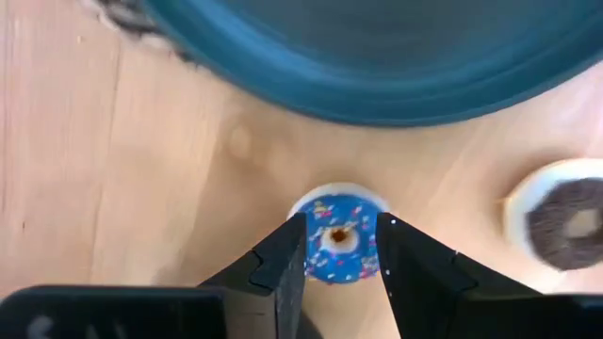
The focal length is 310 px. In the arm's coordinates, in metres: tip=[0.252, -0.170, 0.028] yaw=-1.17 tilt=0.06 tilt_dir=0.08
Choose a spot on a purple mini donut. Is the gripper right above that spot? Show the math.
Purple mini donut: at (336, 235)
Spot straight below the gripper: (327, 201)
Offset right in the picture ≈ 0.005 m
Offset up in the picture ≈ -0.017 m
Picture right, in the arm's axes = (cos(yaw), sin(yaw)) = (cos(-1.17), sin(-1.17)) = (0.390, -0.921)
Picture up, in the arm's axes = (-sin(yaw), cos(yaw)) = (0.921, 0.390)
Move = offset right × picture right + offset up × picture up = 0.005 × (0.390, -0.921) + (-0.017) × (0.921, 0.390) = (-0.014, -0.011) m
Goal = tip + move = (0.252, -0.170) + (-0.014, -0.011) = (0.238, -0.181) m
Distance to move = √((-0.014)² + (-0.011)²) = 0.018 m
Lined up (within 0.02 m)? 0.018 < 0.02, so yes
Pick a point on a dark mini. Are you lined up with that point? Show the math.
Dark mini: at (570, 212)
Spot straight below the gripper: (327, 201)
Offset right in the picture ≈ 0.111 m
Offset up in the picture ≈ -0.007 m
Picture right, in the arm's axes = (cos(yaw), sin(yaw)) = (cos(-1.17), sin(-1.17)) = (0.390, -0.921)
Picture up, in the arm's axes = (-sin(yaw), cos(yaw)) = (0.921, 0.390)
Move = offset right × picture right + offset up × picture up = 0.111 × (0.390, -0.921) + (-0.007) × (0.921, 0.390) = (0.037, -0.105) m
Goal = tip + move = (0.252, -0.170) + (0.037, -0.105) = (0.289, -0.275) m
Distance to move = √(0.037² + (-0.105)²) = 0.111 m
Lined up (within 0.02 m)? 0.111 ≥ 0.02, so no
